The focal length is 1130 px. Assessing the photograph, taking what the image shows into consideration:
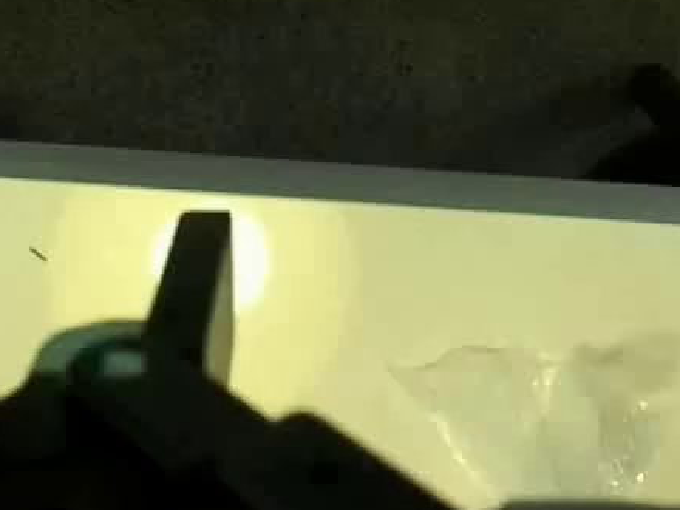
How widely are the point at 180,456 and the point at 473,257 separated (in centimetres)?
43.3

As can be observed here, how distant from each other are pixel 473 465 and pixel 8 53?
1.045m

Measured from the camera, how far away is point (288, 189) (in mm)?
528

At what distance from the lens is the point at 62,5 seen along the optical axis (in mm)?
1389

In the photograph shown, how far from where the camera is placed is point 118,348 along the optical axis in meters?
0.118

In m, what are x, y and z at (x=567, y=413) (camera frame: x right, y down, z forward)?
(0.106, 0.073, 0.540)

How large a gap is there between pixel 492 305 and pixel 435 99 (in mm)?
891

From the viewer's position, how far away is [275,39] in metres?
1.385

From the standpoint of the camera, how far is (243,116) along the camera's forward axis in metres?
1.409

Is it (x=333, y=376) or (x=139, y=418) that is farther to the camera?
(x=333, y=376)

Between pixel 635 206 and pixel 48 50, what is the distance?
103.6 cm

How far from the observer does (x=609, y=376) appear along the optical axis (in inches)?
21.09

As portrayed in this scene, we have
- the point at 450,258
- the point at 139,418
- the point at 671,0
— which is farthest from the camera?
the point at 671,0

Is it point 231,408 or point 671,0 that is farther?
point 671,0

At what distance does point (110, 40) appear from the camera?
4.579 feet

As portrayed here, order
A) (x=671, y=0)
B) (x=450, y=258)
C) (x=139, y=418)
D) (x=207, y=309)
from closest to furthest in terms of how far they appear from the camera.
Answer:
(x=139, y=418) → (x=207, y=309) → (x=450, y=258) → (x=671, y=0)

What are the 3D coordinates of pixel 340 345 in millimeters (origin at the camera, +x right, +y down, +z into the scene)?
(0, 42, 538)

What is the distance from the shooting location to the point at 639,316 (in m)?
0.528

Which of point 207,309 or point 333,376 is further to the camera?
point 333,376

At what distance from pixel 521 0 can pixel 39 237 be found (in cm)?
95.1

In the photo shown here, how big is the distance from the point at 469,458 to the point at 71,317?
0.199 meters

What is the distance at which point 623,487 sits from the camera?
1.794 feet

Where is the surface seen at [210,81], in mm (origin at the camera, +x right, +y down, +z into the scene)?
(-162, -218, 1401)
